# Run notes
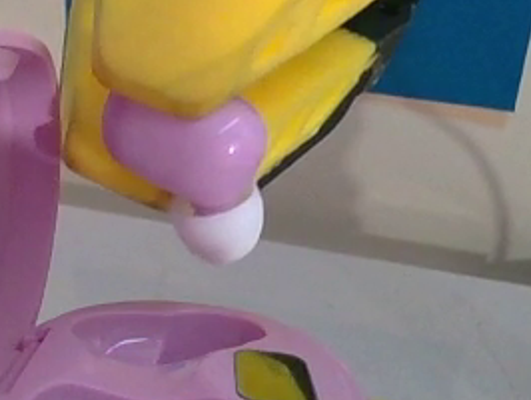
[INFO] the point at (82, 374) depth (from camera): 7.8 centimeters.
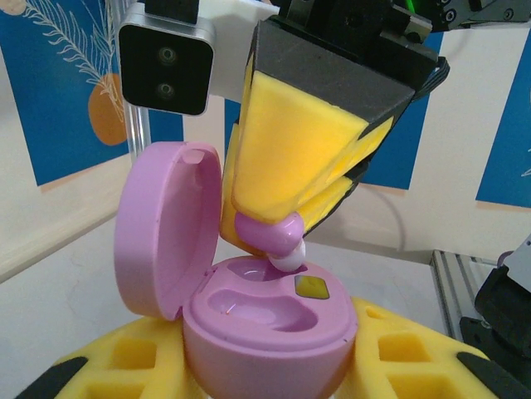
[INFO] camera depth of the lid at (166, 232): 7.9 centimeters.
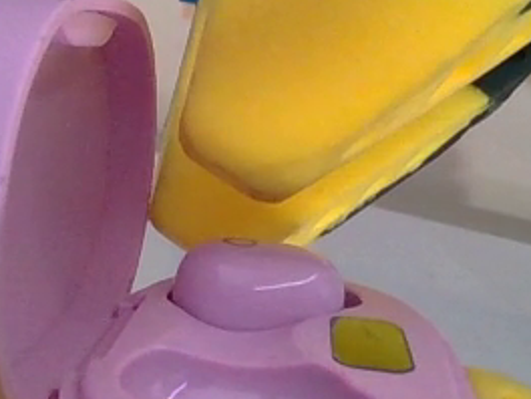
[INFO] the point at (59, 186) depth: 9.0 centimeters.
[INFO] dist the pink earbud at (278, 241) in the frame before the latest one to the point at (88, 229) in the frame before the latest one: 75.8 centimeters.
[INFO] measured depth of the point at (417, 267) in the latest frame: 62.4 centimeters.
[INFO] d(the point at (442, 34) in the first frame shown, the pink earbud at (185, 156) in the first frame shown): 61.8 centimeters.
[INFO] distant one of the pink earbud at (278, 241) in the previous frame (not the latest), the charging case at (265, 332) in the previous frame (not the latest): The pink earbud.
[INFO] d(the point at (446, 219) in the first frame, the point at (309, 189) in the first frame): 12.6 centimeters.
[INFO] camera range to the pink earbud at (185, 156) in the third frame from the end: 8.9 centimeters.
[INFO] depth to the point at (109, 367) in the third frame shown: 7.5 centimeters.
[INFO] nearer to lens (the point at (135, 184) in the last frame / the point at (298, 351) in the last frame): The point at (298, 351) in the last frame.
